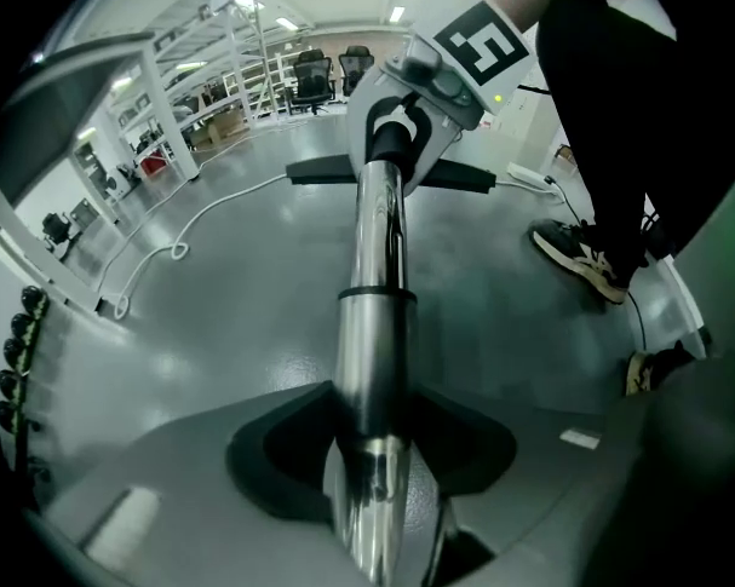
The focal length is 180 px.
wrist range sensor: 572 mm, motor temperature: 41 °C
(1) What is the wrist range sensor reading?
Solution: 572 mm
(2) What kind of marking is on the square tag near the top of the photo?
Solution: It has a blocky white pattern on a black square.
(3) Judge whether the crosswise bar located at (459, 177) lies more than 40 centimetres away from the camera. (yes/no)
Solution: no
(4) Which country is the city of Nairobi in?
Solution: Kenya
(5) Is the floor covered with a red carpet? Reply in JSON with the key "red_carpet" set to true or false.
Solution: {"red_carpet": false}
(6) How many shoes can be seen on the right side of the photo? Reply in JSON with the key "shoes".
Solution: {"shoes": 2}
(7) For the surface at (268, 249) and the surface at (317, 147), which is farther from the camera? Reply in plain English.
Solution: My answer is the surface at (317, 147).
